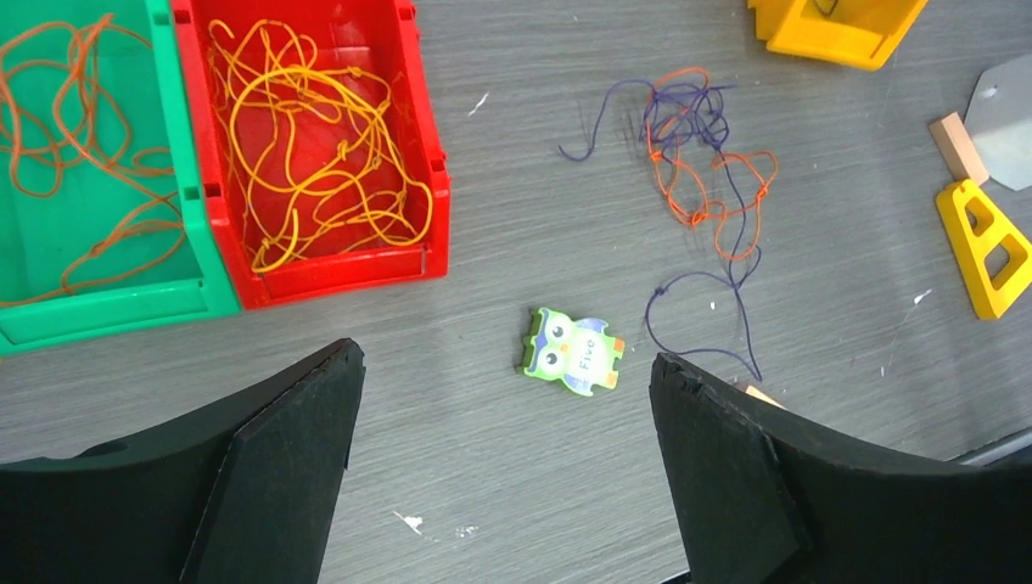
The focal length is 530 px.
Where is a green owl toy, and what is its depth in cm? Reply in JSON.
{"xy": [571, 353], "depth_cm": 36.4}
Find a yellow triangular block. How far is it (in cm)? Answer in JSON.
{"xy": [994, 292], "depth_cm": 49.8}
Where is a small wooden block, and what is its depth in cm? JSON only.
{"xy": [947, 130], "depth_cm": 50.7}
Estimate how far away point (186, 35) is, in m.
0.258
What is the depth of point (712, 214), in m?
0.432
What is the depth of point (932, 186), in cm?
51.1
